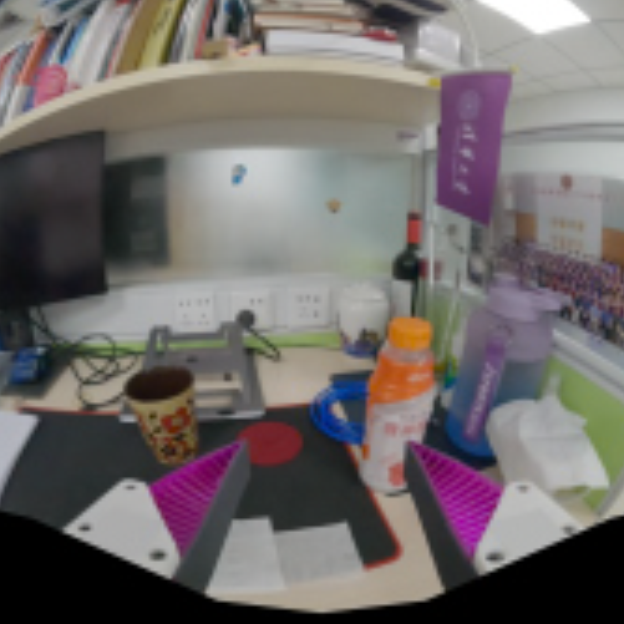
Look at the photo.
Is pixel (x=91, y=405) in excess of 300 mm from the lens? Yes.
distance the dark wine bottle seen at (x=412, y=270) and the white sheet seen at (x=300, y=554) 523 mm.
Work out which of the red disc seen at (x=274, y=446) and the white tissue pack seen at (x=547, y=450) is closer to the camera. The white tissue pack.
